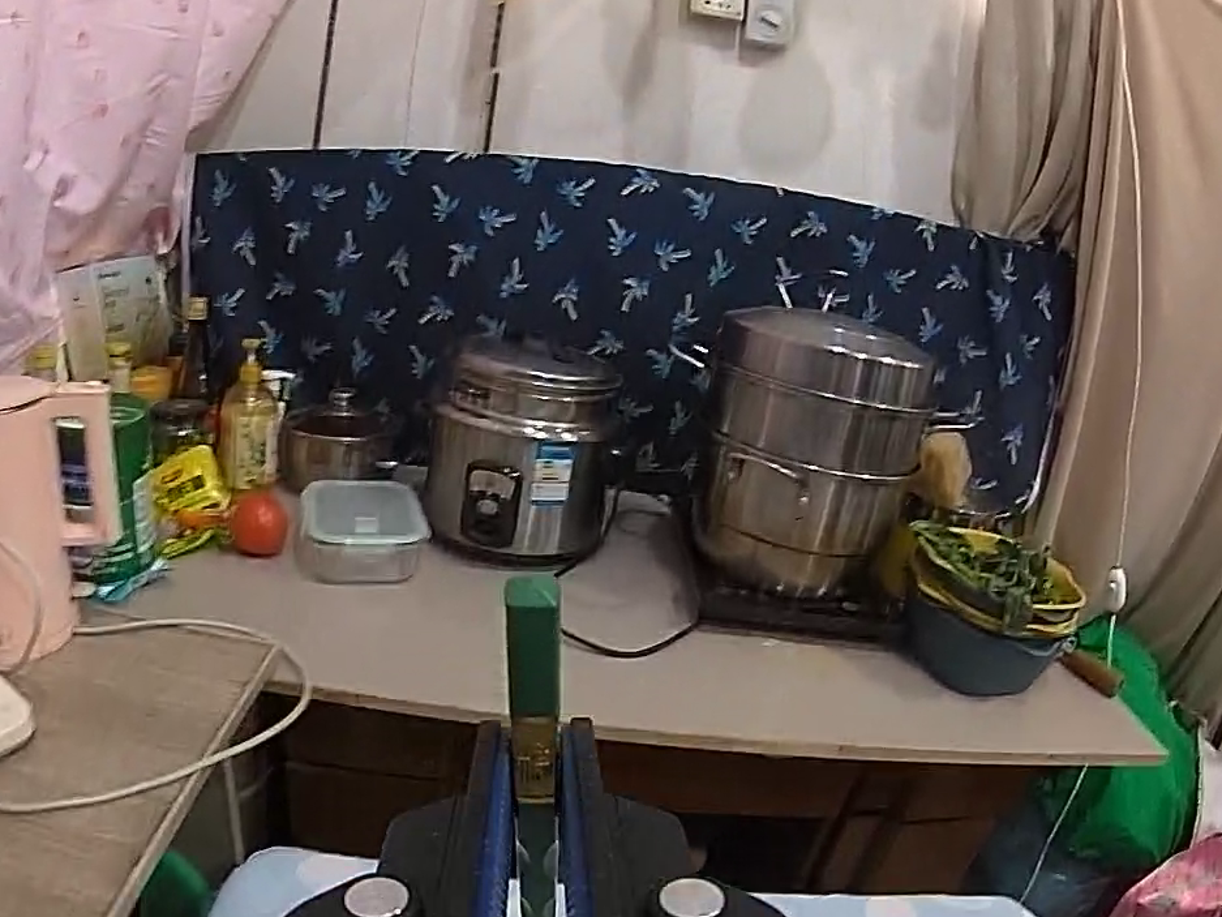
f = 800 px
The camera depth at the steel pot @ (781, 526) is 90.5 cm.
The object referred to as the steel pot @ (781, 526) is roughly 23.3 cm long.
